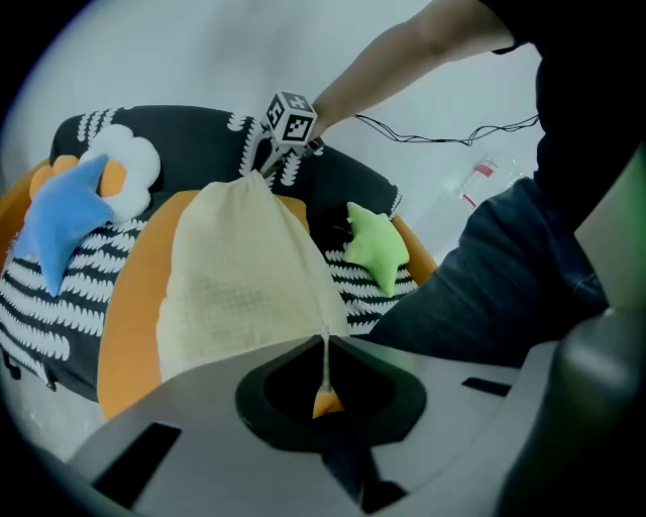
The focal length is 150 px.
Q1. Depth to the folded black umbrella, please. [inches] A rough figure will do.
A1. Not in view.

Q2. Where in the image can you see the lime-green star-shaped plush?
A2. (x=380, y=248)

Q3. What depth would a depth sensor at the camera report for the spot at (x=399, y=271)? [inches] A rough figure will do.
A3. About 24 inches.

